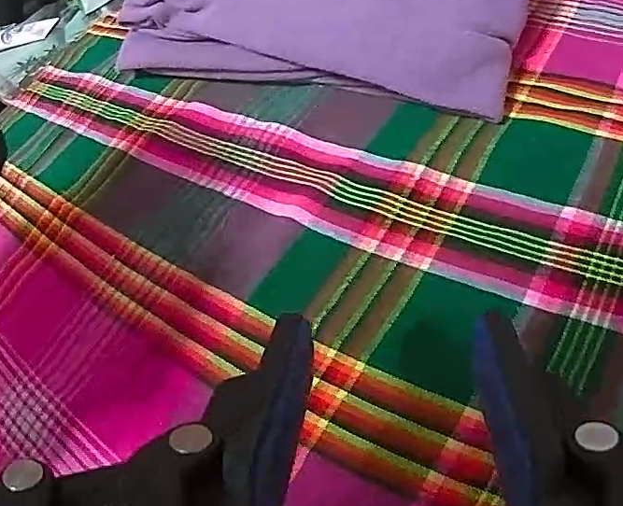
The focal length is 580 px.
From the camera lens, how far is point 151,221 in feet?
0.79

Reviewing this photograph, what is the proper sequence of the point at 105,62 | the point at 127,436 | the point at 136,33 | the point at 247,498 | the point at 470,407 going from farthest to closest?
the point at 105,62
the point at 136,33
the point at 127,436
the point at 470,407
the point at 247,498

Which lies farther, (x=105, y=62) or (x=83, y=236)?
(x=105, y=62)

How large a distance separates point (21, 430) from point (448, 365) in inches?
6.36

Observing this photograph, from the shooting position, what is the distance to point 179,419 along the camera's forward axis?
0.592 feet

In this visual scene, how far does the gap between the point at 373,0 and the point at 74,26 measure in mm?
669

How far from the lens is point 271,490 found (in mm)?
83

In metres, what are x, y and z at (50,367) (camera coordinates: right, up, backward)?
(-0.105, -0.048, -0.210)

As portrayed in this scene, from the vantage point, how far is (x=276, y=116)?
25.2 centimetres

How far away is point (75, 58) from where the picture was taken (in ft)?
1.20

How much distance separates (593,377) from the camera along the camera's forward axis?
0.14 meters

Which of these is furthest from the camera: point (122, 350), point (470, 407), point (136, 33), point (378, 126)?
point (136, 33)

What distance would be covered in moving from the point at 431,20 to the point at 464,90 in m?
0.03

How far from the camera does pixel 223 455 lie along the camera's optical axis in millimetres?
82

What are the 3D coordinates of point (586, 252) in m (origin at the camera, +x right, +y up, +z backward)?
(0.087, -0.001, -0.167)

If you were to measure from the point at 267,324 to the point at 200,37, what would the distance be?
157 millimetres

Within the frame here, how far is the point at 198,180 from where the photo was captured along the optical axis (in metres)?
0.25

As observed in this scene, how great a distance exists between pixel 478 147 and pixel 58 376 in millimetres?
186

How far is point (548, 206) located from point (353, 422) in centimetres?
9.6

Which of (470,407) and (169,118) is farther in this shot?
(169,118)

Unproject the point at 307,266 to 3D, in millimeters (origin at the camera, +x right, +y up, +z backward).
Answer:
(-1, -5, -200)

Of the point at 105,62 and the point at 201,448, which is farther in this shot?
the point at 105,62

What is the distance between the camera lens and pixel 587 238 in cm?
17.0
